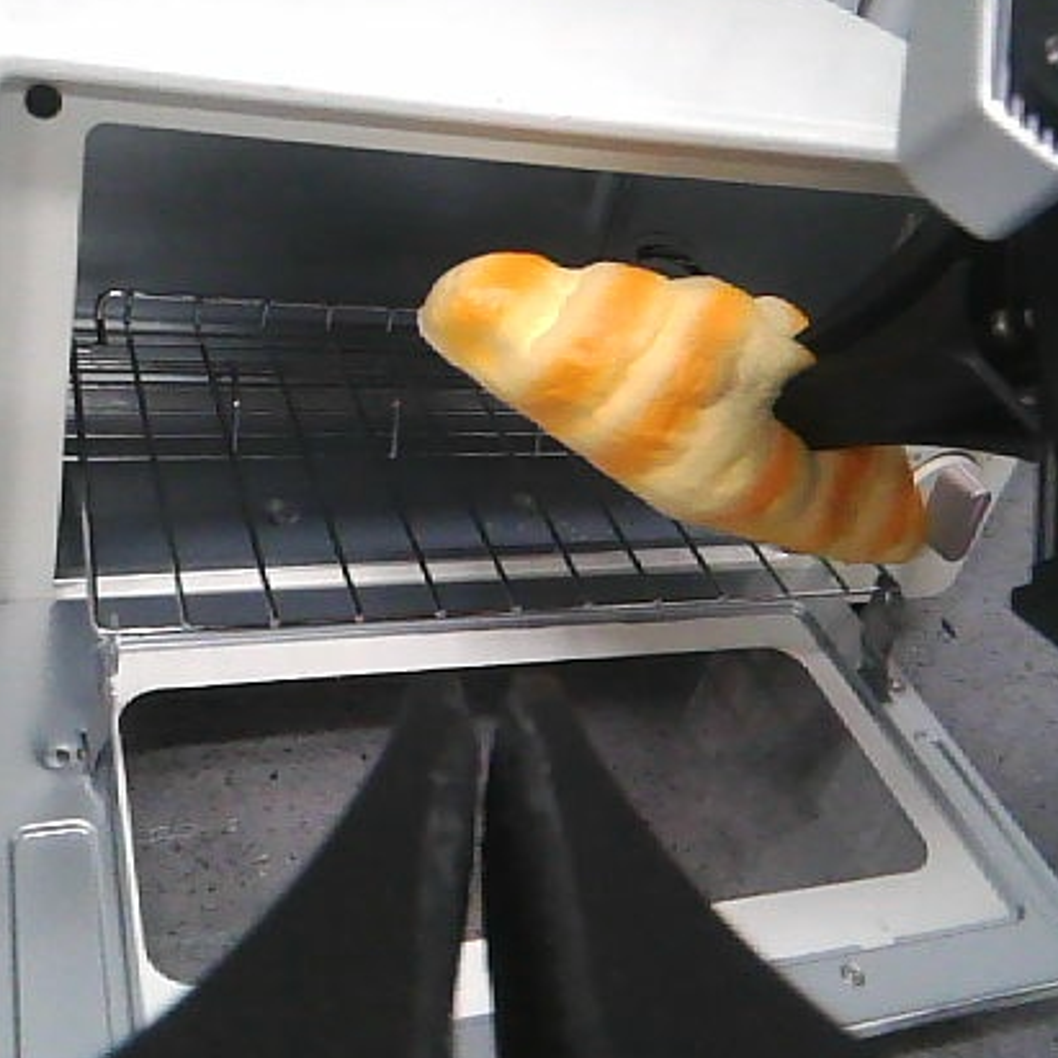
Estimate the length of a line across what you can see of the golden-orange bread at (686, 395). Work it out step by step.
Actual size: about 13.2 cm
Edge pixels: (420, 314), (907, 464)
Apparent size = sqrt((907 - 420)^2 + (464 - 314)^2) = 510 px
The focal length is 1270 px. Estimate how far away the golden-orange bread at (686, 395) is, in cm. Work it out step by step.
Distance = focal length * actual size / apparent size = 1270 * 13.2 / 510 = 32.9 cm
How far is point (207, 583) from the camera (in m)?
0.387
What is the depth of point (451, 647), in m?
0.391
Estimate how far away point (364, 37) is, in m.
0.339
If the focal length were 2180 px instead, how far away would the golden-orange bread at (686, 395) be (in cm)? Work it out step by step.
Distance = focal length * actual size / apparent size = 2180 * 13.2 / 510 = 56.4 cm
